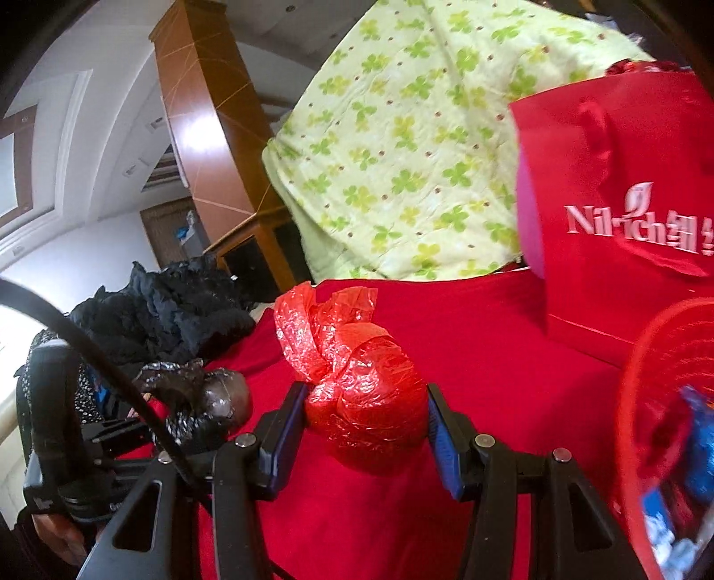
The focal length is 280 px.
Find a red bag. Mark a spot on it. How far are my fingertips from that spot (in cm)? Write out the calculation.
Where the fingertips would meet: at (364, 390), depth ≈ 12.9 cm
Red bag: at (365, 401), depth ≈ 9.2 cm
Forward = object depth − fingertip depth = 9.2 − 12.9 = -3.7 cm
Right of the fingertips ≈ 0.0 cm
Down from the fingertips ≈ -0.6 cm
Distance = √(forward² + right² + down²) = √((-3.7)² + 0.0² + (-0.6)²) = 3.7 cm
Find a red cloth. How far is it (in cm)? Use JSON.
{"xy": [474, 337], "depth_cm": 43.7}
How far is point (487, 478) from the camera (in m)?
0.06
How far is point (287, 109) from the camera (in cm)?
314.6
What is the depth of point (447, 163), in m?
0.82
